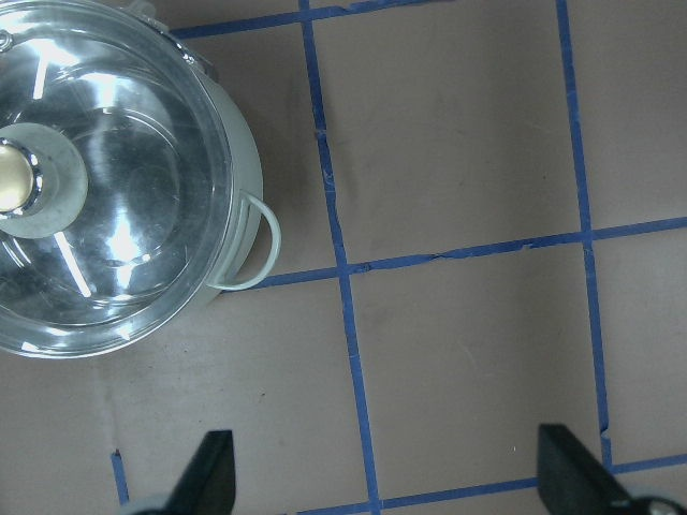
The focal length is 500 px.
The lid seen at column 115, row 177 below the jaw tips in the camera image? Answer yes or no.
No
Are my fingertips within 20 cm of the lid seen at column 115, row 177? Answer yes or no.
No
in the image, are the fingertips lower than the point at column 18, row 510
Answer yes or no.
No
